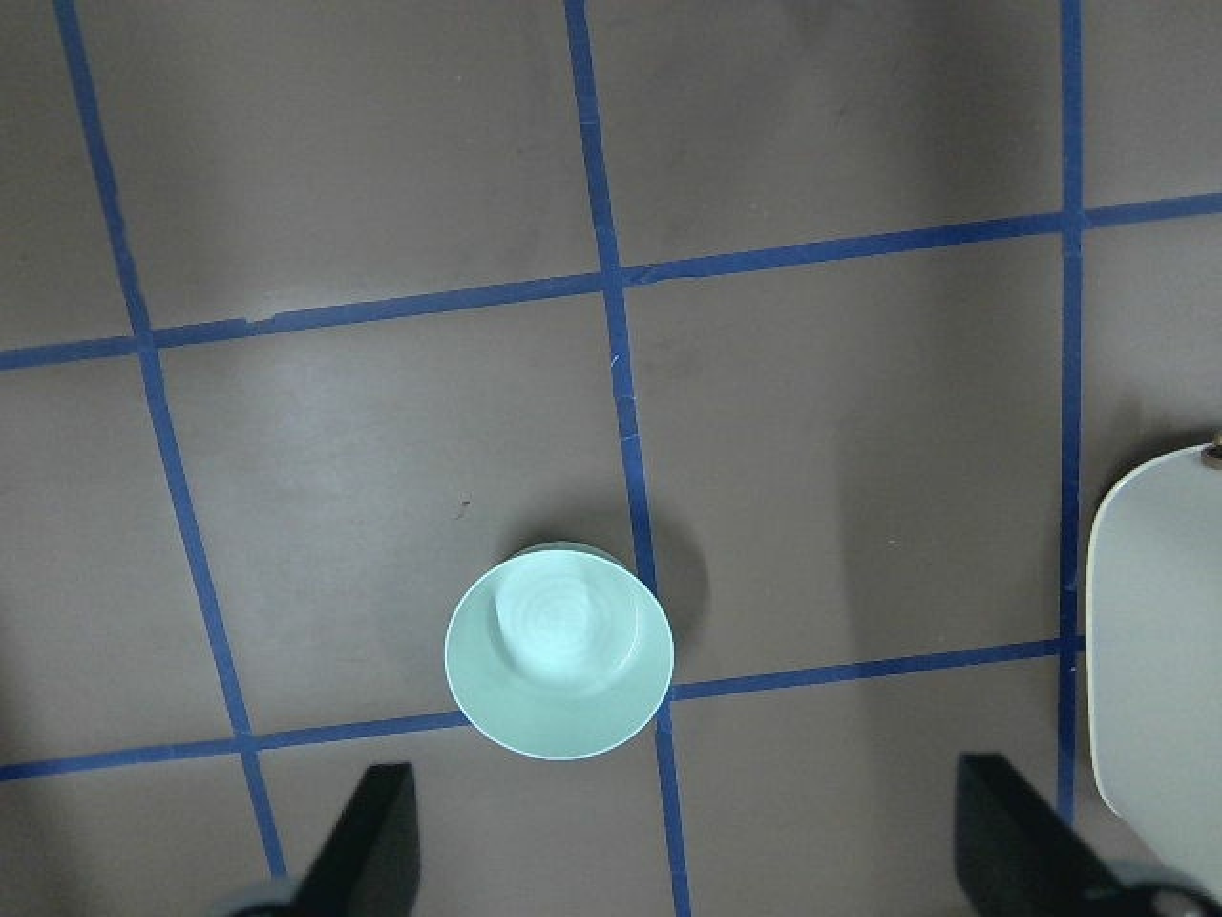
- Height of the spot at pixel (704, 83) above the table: 0.0 cm
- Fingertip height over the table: 32.3 cm
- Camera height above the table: 46.3 cm
